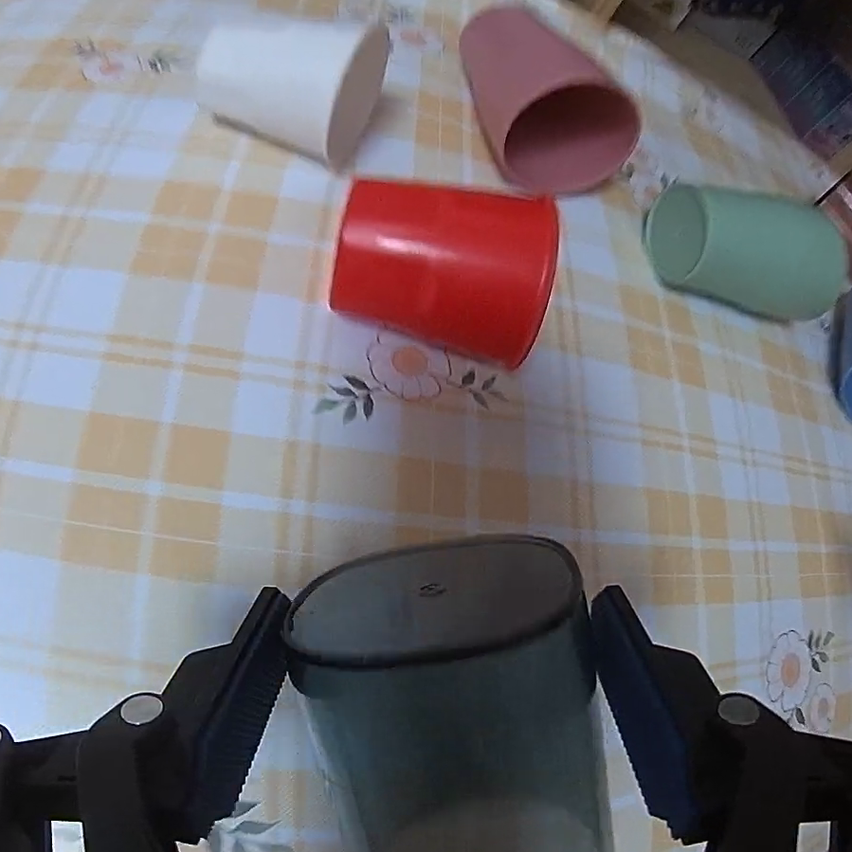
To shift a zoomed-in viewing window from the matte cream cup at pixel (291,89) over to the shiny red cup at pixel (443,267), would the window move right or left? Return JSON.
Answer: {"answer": "right"}
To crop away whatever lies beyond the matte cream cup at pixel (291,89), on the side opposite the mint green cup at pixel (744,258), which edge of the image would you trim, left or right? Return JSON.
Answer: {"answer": "left"}
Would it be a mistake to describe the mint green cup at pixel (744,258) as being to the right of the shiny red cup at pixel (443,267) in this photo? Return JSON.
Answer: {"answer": "no"}
